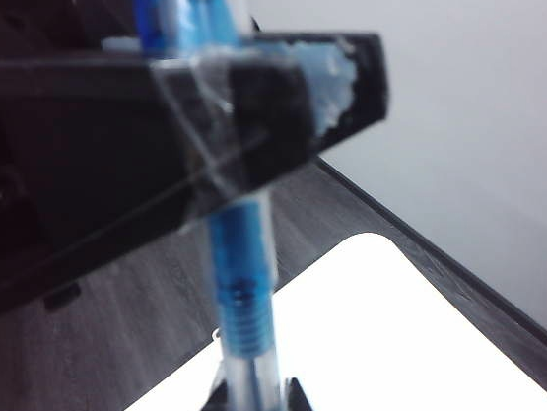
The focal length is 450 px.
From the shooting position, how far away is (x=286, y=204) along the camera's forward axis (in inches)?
70.32

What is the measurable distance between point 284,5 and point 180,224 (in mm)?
1389

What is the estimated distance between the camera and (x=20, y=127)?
7.1cm

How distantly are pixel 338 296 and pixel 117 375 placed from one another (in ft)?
3.606

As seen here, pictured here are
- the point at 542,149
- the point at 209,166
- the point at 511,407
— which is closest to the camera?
the point at 209,166

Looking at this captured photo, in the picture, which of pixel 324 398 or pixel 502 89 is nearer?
pixel 324 398

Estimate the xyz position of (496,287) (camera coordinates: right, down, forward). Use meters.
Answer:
(0.581, 0.213, 1.145)

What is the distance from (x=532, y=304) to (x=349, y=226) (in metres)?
0.676

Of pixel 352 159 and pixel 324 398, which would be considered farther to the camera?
pixel 352 159

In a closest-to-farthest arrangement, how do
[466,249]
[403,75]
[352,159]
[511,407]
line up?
[511,407] < [403,75] < [466,249] < [352,159]

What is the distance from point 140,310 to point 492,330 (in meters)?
1.126

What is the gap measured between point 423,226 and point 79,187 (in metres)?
1.352

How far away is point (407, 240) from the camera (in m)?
1.452

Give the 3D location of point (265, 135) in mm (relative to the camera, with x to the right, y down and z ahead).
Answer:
(-1, -9, 58)

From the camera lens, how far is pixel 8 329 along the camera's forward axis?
68.60 inches

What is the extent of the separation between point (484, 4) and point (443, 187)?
501mm

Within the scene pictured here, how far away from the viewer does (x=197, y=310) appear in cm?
149.9

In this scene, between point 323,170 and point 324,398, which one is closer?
point 324,398

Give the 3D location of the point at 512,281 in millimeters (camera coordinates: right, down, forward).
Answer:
(577, 184, 1061)

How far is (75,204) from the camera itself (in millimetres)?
73

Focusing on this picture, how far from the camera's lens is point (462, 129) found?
2.967 feet

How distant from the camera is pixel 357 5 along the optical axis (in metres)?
0.998

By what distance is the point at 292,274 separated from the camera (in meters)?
1.533
